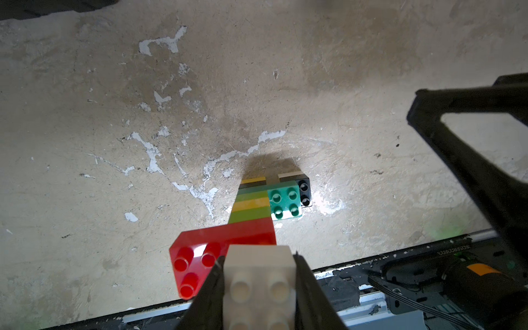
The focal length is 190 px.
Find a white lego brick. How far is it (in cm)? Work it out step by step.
Pixel: (259, 267)
Opposite edges: (224, 287), (294, 288)
Size in the image = √((294 - 224)² + (288 - 287)²) = 70 px
Physical size ≈ 2.9 cm
Depth = focal length · physical size / size in the image = 190 · 2.9 / 70 = 7.9 cm
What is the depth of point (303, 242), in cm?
25.7
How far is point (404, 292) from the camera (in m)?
0.26
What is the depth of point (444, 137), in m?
0.09
